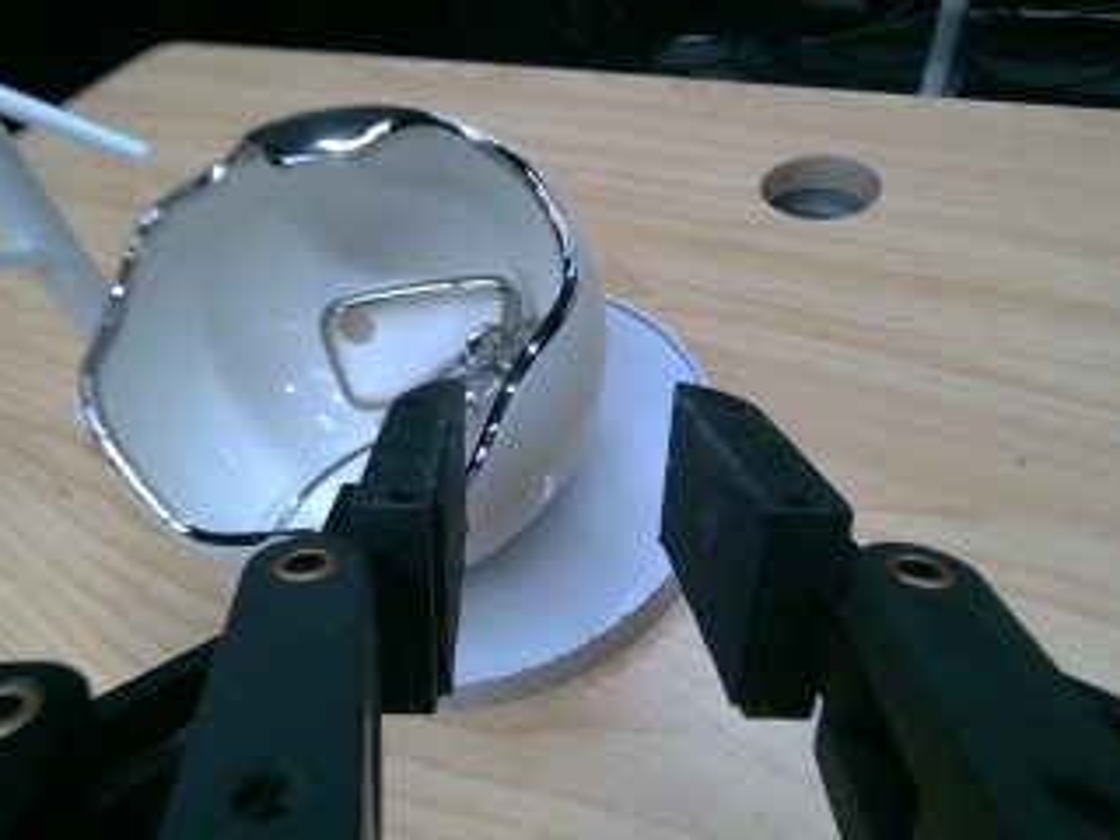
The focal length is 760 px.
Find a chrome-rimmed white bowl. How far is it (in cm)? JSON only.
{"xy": [362, 267], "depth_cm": 25.4}
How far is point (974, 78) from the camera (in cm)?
143.7
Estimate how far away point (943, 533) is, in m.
0.216
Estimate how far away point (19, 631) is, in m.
0.256
